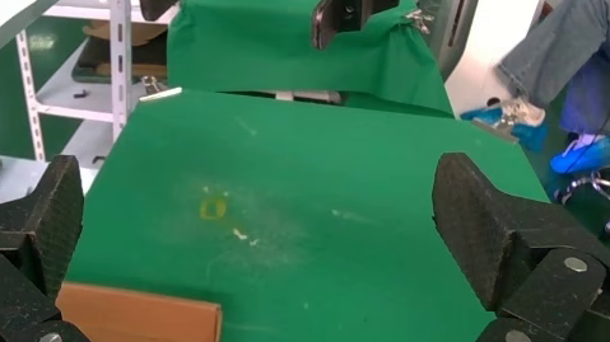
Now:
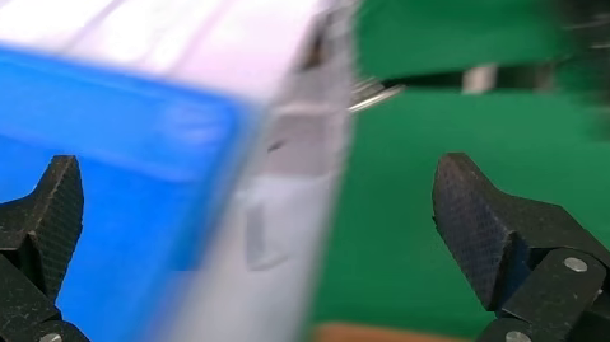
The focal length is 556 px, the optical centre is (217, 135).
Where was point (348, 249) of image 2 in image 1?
[98, 221]
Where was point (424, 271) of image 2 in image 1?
[165, 242]
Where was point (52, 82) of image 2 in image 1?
out of view
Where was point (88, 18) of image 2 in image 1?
out of view
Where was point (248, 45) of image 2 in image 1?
out of view
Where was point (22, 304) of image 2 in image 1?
on the gripper
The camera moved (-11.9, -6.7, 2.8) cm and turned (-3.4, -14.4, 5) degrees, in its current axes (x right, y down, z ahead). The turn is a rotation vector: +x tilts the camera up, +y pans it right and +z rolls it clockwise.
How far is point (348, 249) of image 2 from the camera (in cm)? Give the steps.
In image 1: (98, 221)
Lens distortion: small
With the camera's turn undone = (98, 221) rotated by (3.4, 14.4, -5) degrees = (246, 190)
Parallax in x = 246 − 348 = -102 px
Pixels from centre = 246 − 217 = 29 px
Depth = (focal length × move right − pixels from centre × move ahead) / parallax = (556 × (-11.9) − 29 × 2.8) / (-102) = (-6616.4 − 81.2) / (-102) = -6697.6 / (-102) = 65.7 cm
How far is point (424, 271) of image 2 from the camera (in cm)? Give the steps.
In image 1: (165, 242)
Lens distortion: small
With the camera's turn undone = (165, 242) rotated by (3.4, 14.4, -5) degrees = (313, 207)
Parallax in x = 313 − 424 = -111 px
Pixels from centre = 313 − 217 = 96 px
Depth = (focal length × move right − pixels from centre × move ahead) / parallax = (556 × (-11.9) − 96 × 2.8) / (-111) = (-6616.4 − 268.8) / (-111) = -6885.2 / (-111) = 62.0 cm
